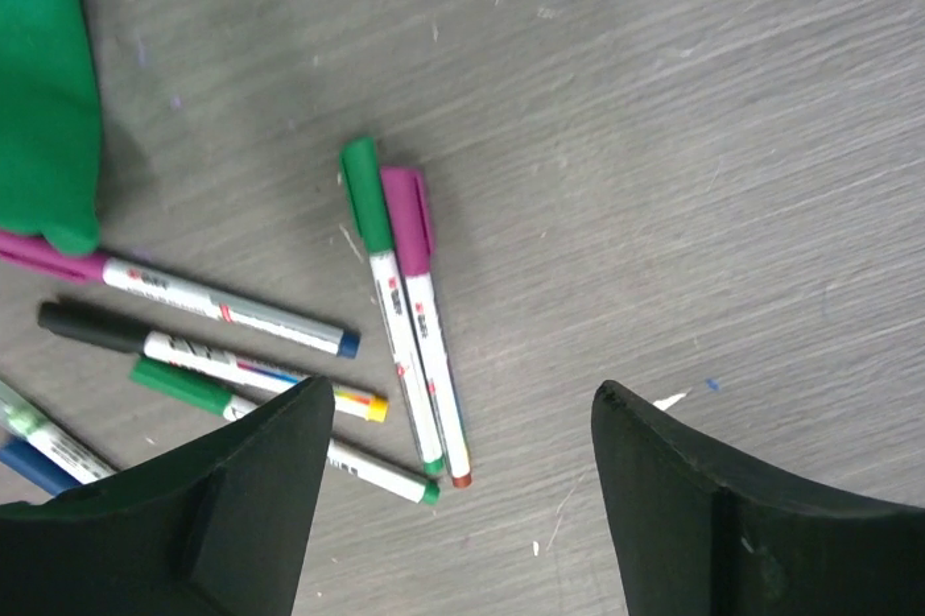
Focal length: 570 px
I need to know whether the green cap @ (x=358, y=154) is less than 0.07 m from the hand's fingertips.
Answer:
Nope
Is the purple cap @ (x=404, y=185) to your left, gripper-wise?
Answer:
Yep
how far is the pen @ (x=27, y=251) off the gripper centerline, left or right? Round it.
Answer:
Left: 0.16 m
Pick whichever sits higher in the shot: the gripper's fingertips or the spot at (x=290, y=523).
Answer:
The gripper's fingertips
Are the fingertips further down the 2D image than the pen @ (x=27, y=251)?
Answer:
Yep
